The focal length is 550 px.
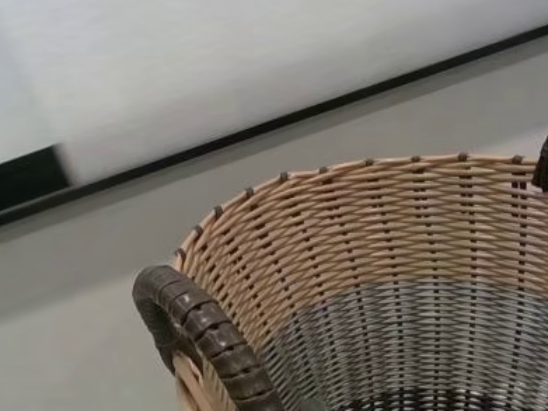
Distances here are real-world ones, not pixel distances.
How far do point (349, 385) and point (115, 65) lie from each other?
1.199ft

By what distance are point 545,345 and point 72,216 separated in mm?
450

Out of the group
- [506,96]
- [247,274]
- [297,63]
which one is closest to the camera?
[247,274]

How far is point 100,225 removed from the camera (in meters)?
0.557

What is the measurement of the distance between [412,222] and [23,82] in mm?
361

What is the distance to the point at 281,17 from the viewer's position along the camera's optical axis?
1.834 ft

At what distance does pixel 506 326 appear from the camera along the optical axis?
19.00 inches

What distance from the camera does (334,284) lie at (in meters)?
0.495

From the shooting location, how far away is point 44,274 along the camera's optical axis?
546mm

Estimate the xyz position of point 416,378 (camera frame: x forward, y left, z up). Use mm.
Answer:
(513, -135, -163)

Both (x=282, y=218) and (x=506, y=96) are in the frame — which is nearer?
(x=282, y=218)

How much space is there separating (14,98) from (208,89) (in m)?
0.178

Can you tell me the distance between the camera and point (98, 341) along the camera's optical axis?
0.590 m

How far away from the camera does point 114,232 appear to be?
1.855ft

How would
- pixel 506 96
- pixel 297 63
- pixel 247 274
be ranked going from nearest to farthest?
pixel 247 274 → pixel 297 63 → pixel 506 96

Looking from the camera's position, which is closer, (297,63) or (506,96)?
(297,63)

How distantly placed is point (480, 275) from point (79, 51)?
403 mm

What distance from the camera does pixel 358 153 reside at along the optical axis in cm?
66.6

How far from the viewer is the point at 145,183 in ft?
1.848

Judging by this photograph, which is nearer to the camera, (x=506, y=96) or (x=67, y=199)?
(x=67, y=199)

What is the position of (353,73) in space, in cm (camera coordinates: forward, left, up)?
(61.2, -8.5, 14.1)

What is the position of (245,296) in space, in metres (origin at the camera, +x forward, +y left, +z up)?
(0.440, 0.023, -0.074)

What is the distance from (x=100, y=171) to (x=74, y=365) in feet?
0.732
